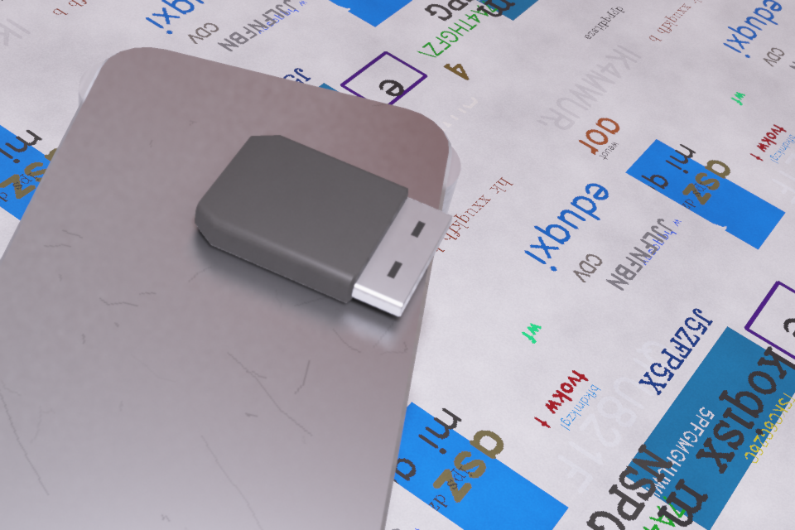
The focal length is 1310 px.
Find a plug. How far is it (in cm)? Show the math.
Location: (321, 223)
Opposite edges: (218, 177), (426, 267)
Apparent span = √((426 − 218)² + (267 − 177)²) = 227 px
Actual span ≈ 5.3 cm
Distance from the camera = focal length × actual span ÷ apparent span = 1310 × 5.3 ÷ 227 = 30.6 cm
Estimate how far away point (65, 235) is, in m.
0.294
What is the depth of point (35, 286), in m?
0.282
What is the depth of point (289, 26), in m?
0.636
